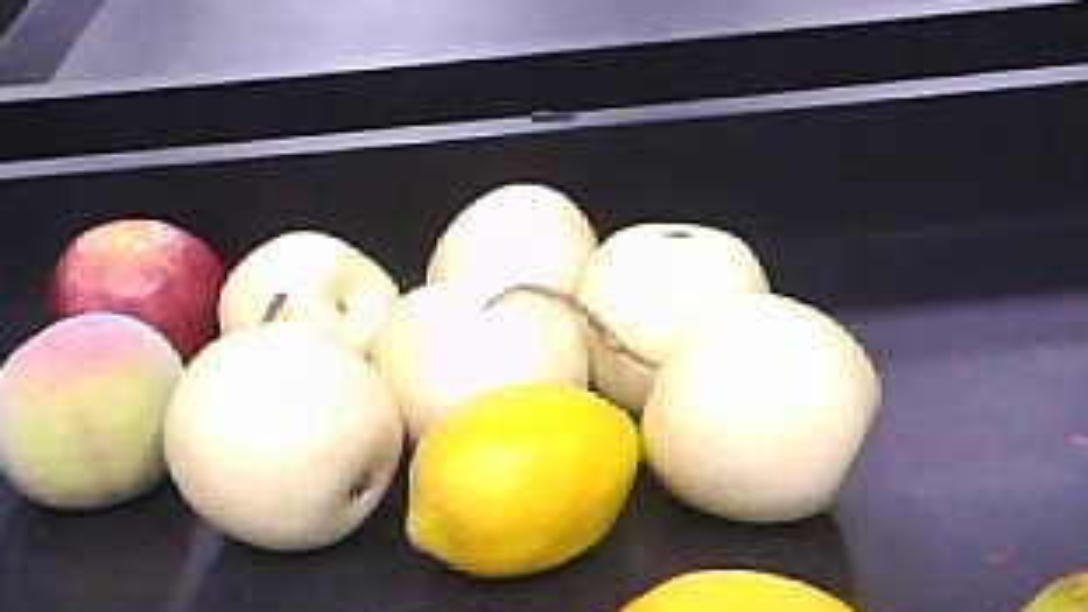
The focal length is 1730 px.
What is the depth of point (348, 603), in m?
0.613
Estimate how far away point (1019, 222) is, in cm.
84.6
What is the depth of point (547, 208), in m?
0.740
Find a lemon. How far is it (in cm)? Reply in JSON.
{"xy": [523, 473], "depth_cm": 58.7}
